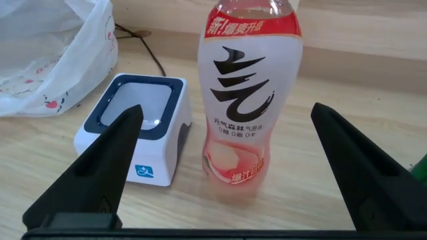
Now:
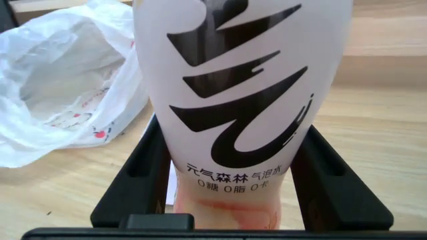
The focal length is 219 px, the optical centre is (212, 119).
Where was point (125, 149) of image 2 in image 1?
[80, 121]
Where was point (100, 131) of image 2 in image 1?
[52, 101]
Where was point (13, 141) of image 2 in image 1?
out of view
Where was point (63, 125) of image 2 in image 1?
[12, 90]
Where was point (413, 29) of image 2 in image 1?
[372, 27]
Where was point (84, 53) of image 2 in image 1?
[40, 13]
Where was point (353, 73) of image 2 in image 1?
[315, 64]
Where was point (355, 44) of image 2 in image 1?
[321, 35]
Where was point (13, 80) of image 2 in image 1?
out of view
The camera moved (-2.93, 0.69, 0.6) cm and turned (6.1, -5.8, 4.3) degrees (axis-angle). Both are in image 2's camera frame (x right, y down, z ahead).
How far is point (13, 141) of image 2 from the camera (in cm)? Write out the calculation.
In image 1: out of view, so can't triangulate
Estimated depth ≈ 32.7 cm
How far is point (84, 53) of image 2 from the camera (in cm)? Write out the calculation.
In image 1: (40, 13)
Lens distortion: small
With the camera's turn undone = (40, 13) rotated by (-6.1, 5.8, -4.3) degrees = (73, 57)
Disparity in x = 73 - 84 = -11 px
Pixels from centre = 73 - 212 = -139 px
Depth = (focal length · move right - pixels from centre · move ahead) / disparity = (219 · (-2.93) - (-139) · 0.6) / (-11) = (-641.67 - (-83.4)) / (-11) = -558.27 / (-11) = 50.8 cm
